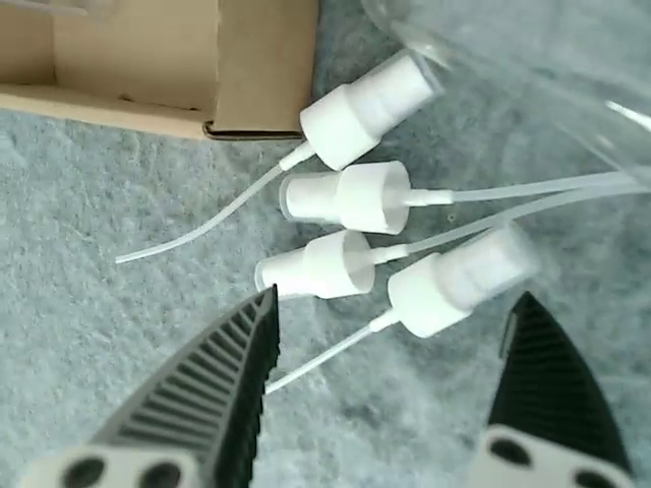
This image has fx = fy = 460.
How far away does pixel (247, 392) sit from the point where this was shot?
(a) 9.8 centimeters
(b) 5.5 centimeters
a

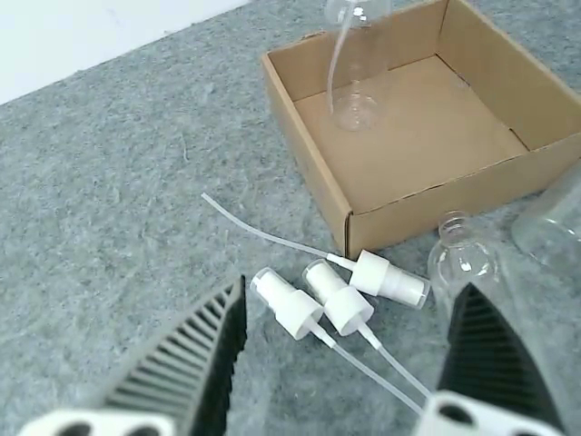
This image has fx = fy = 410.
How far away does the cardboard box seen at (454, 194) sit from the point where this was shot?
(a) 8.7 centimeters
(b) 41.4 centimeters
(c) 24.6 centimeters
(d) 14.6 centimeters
c

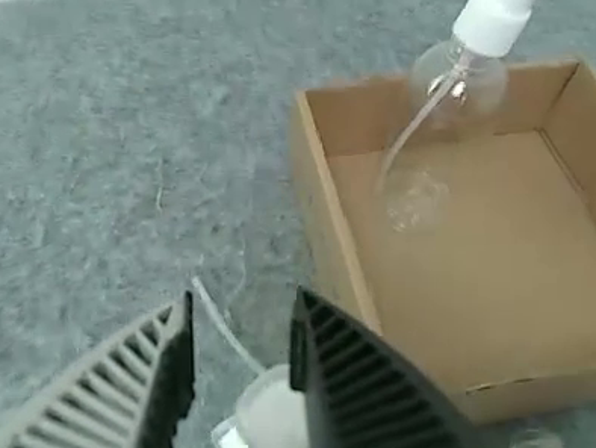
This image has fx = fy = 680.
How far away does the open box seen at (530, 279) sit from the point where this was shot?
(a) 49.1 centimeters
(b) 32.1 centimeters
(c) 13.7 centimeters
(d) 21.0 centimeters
b

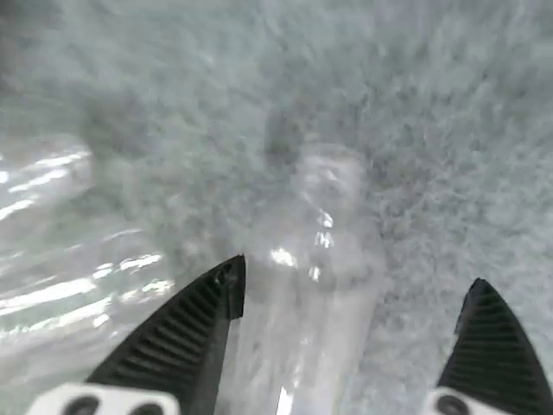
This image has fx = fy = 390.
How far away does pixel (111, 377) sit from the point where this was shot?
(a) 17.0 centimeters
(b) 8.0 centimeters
b

